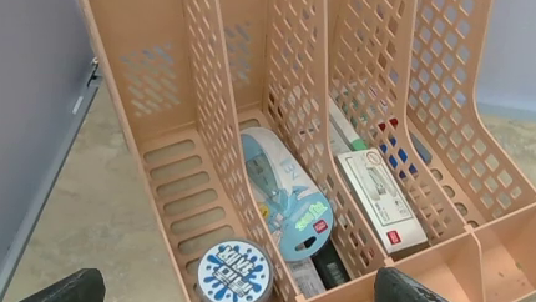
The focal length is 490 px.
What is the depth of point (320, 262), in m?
0.468
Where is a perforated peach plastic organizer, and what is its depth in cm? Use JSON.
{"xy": [237, 9], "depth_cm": 43.5}
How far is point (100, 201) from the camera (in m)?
0.516
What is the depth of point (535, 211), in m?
0.438
